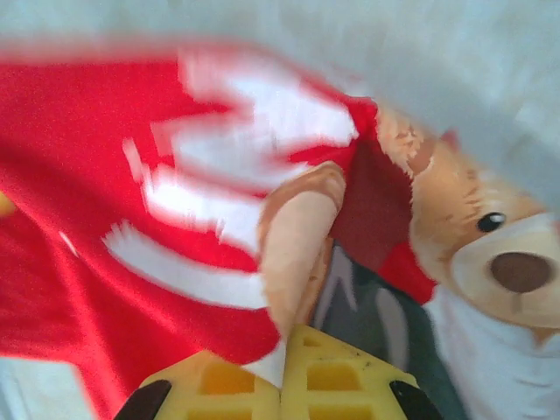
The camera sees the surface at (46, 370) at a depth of 25.2 cm.
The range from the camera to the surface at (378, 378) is 6.4 cm.
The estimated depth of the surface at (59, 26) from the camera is 33.3 cm.
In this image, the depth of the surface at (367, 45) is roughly 22.8 cm.
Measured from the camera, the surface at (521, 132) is 18.8 cm away.
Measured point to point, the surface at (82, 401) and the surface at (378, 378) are 25.4 cm apart.
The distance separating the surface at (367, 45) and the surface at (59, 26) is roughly 30.1 cm.
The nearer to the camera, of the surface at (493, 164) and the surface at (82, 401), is the surface at (493, 164).
